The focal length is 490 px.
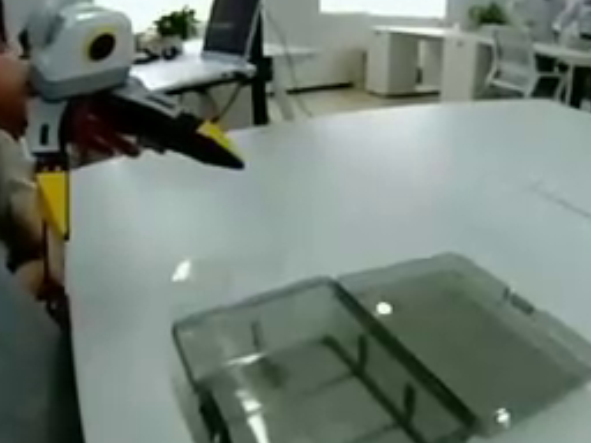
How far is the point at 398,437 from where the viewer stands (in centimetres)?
25.6

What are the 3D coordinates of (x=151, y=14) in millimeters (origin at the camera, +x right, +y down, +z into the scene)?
(-1482, -2051, 4398)

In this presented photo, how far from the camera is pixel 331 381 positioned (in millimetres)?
305

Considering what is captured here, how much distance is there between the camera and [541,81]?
10.644 feet

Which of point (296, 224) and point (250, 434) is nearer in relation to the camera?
point (250, 434)

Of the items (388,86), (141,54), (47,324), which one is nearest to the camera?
(47,324)

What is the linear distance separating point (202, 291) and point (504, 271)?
274 mm

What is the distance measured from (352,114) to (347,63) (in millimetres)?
4513

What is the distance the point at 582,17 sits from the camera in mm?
3608

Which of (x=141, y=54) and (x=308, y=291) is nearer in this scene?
(x=308, y=291)

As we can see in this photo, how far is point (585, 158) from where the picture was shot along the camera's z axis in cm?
73.1

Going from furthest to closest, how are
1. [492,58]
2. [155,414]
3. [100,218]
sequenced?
[492,58] > [100,218] > [155,414]

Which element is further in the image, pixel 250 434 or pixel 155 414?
pixel 155 414

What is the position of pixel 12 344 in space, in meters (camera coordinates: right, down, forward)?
(-0.212, 0.078, 0.308)

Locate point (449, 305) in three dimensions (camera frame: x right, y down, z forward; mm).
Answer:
(109, 59, 333)

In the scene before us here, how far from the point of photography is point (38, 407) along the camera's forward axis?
0.29 metres

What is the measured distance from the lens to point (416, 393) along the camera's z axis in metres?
0.26

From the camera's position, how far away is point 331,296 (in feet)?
1.10

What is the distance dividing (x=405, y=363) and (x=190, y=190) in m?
0.46

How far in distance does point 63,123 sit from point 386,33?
4.83 meters

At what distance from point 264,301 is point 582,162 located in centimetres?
64.8

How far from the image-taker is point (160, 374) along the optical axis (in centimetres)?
32.7

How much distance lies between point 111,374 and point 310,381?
15.0cm
